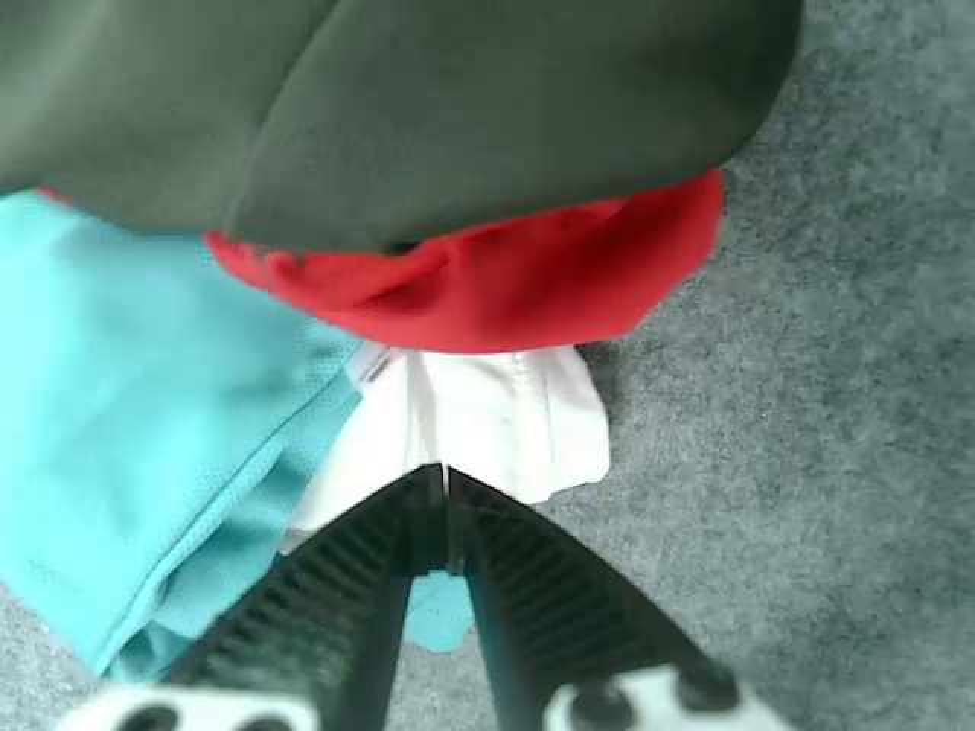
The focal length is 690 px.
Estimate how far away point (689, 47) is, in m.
0.130
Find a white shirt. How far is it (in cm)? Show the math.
Position in the image: (488, 419)
Endpoints: (335, 444), (602, 407)
Size in pixels = √((602 − 335)² + (444 − 407)²) = 270 px
True size ≈ 7.7 cm
Distance from the camera = focal length × true size ÷ size in pixels = 690 × 7.7 ÷ 270 = 19.7 cm
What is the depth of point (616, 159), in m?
0.125
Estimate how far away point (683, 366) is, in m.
0.224
